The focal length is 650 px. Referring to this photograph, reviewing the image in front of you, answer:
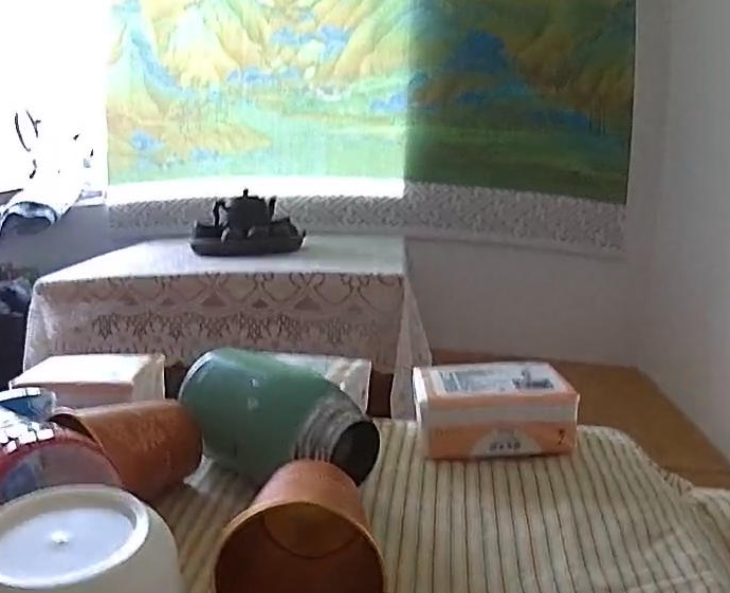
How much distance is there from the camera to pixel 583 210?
1774mm

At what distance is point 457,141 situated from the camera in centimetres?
176.3

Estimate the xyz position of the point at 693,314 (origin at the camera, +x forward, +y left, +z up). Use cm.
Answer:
(147.3, -80.1, 0.1)

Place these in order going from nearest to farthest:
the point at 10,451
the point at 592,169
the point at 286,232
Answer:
the point at 10,451 → the point at 286,232 → the point at 592,169

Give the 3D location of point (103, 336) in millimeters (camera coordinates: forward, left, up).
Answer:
(1178, 495, -57)

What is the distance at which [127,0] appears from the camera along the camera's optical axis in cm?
171.4

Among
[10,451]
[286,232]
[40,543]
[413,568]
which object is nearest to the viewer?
[40,543]

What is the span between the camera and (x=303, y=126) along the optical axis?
5.830 feet

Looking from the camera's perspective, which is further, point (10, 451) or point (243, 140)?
point (243, 140)

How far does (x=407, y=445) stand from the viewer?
18.42 inches

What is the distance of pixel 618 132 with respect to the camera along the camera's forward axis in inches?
67.77

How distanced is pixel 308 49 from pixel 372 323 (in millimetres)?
969

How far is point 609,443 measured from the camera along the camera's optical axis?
0.469 meters

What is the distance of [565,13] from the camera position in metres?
1.663

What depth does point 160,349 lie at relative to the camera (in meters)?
1.175

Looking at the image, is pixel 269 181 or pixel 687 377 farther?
pixel 269 181

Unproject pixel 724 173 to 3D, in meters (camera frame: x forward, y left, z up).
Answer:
(1.339, -0.809, 0.338)

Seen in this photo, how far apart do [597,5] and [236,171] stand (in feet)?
3.671

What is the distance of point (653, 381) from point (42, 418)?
5.529 ft

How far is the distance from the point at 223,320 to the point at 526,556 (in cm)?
90.1

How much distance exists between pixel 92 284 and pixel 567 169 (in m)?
1.260

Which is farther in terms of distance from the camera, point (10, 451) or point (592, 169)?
point (592, 169)

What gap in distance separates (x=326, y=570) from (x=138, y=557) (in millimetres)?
135
